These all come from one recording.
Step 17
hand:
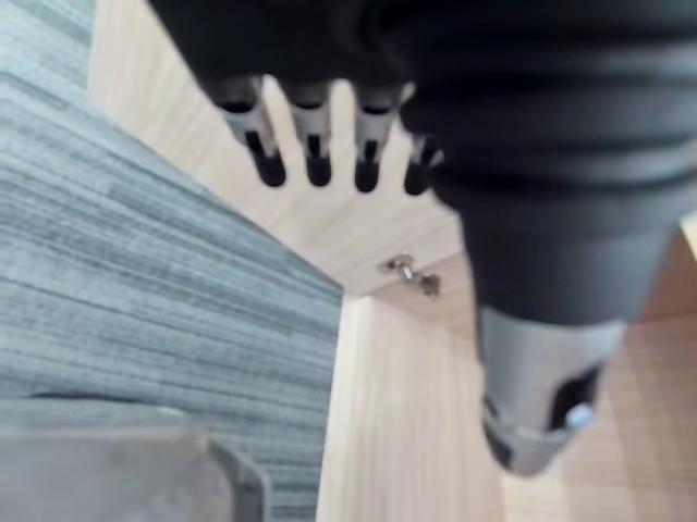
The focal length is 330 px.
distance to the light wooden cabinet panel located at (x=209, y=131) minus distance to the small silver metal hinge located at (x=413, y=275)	-11 centimetres
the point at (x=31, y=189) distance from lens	34 centimetres
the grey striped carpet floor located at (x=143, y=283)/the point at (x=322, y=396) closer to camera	The grey striped carpet floor located at (x=143, y=283)
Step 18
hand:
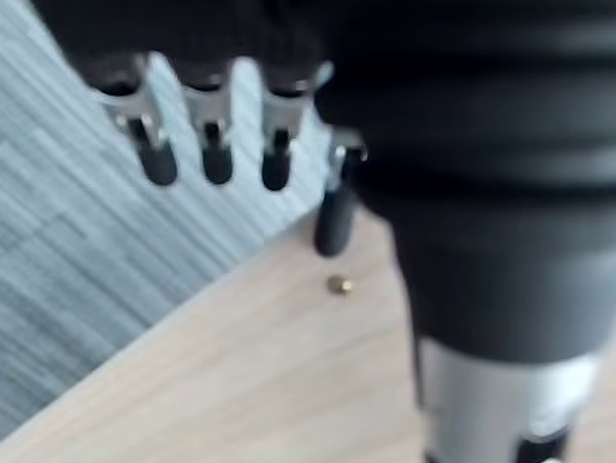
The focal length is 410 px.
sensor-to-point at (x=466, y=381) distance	5 centimetres
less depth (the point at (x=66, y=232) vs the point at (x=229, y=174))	The point at (x=229, y=174)
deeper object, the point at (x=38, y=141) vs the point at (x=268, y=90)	The point at (x=38, y=141)
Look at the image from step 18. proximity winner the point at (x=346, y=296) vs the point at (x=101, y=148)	The point at (x=346, y=296)
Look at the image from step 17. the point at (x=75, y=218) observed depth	36 centimetres
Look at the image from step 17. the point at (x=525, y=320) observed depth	4 centimetres
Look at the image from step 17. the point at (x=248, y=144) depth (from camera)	12 centimetres
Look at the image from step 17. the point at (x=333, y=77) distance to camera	6 centimetres
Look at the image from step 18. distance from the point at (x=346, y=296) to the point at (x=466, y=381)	6 centimetres
